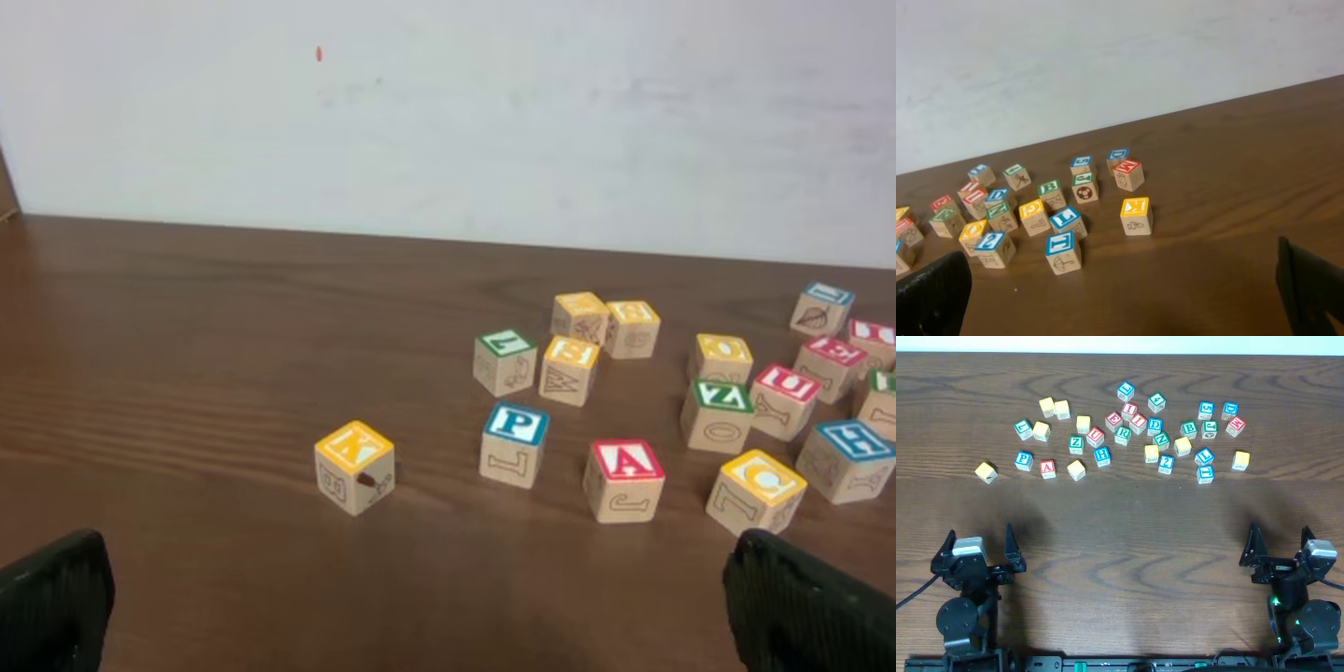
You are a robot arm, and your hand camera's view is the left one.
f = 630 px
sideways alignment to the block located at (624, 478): 10.1 cm to the right
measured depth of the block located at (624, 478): 30.0 cm
